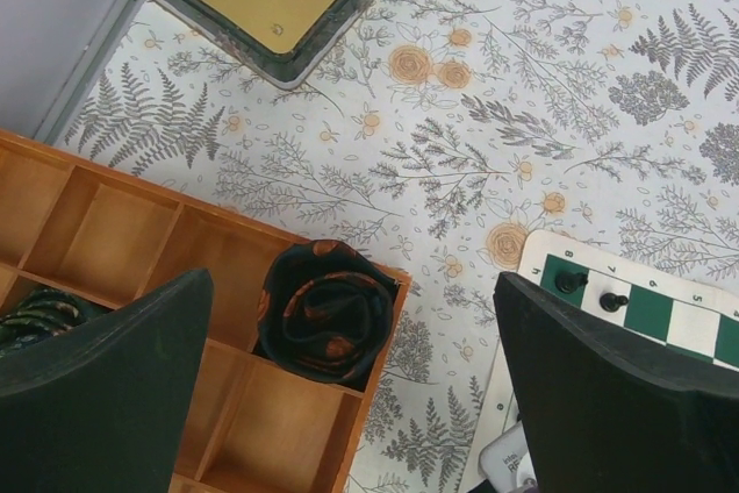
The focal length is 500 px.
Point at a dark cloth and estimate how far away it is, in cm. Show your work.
Position in the image: (328, 295)
Edge pixels: (309, 377), (343, 243)
Size in pixels = √((343 - 309)² + (377 - 243)²) = 138 px
True size ≈ 8.7 cm
Distance = focal length × true size / size in pixels = 500 × 8.7 / 138 = 31.5 cm
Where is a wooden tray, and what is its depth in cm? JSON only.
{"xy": [26, 219], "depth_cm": 38.7}
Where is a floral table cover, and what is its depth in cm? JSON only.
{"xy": [583, 86], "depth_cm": 45.4}
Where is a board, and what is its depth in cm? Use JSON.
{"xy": [687, 315], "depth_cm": 40.5}
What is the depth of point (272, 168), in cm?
41.6
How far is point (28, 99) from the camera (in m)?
0.43
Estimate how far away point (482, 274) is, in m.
0.41
